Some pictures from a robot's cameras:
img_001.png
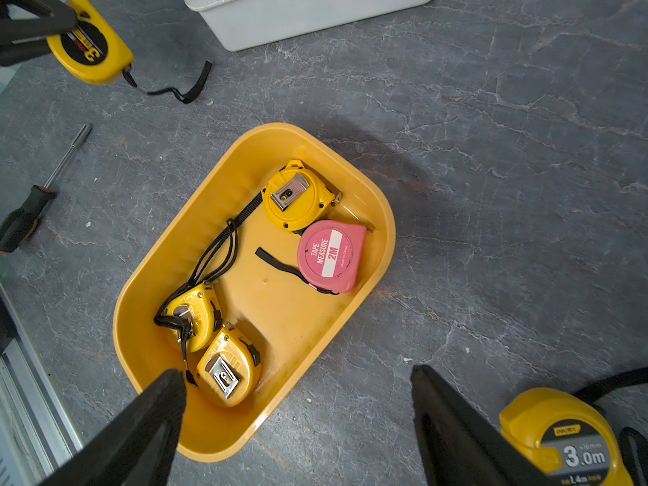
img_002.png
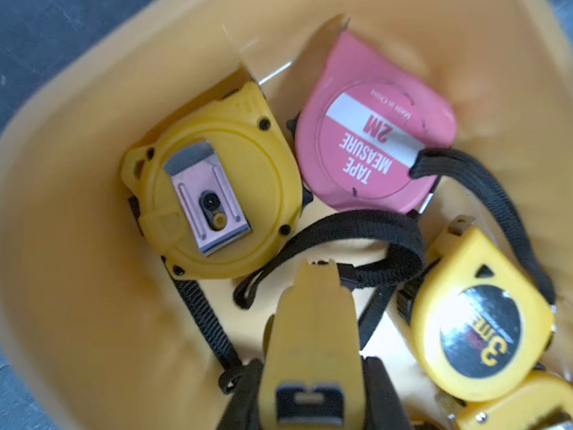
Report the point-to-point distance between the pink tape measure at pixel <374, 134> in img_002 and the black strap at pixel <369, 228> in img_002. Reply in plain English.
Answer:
About 3.3 cm apart.
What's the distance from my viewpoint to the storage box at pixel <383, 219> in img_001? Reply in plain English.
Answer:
Looks like 20.5 cm.
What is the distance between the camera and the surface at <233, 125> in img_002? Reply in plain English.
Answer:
12.2 cm or so.
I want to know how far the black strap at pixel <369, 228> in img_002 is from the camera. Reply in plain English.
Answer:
Close to 12.6 cm.
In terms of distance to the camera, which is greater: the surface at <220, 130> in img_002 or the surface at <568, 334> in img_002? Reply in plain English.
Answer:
It's the surface at <568, 334> in img_002.
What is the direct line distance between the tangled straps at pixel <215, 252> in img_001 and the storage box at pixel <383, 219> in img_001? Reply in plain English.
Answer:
Looks like 18.2 cm.
